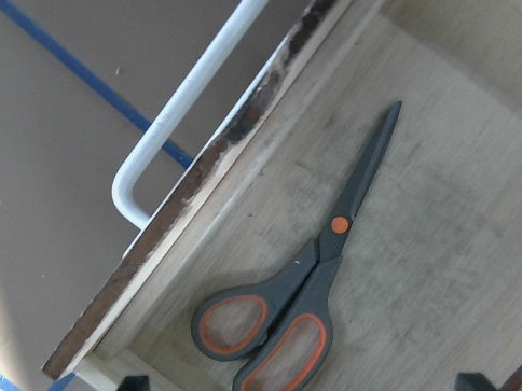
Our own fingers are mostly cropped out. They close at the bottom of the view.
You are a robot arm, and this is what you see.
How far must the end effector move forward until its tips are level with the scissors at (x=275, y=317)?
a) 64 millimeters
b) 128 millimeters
b) 128 millimeters
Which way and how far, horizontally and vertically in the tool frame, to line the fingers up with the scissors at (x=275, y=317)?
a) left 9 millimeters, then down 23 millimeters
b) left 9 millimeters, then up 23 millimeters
a) left 9 millimeters, then down 23 millimeters
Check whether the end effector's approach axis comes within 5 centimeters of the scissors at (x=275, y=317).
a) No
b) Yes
b) Yes
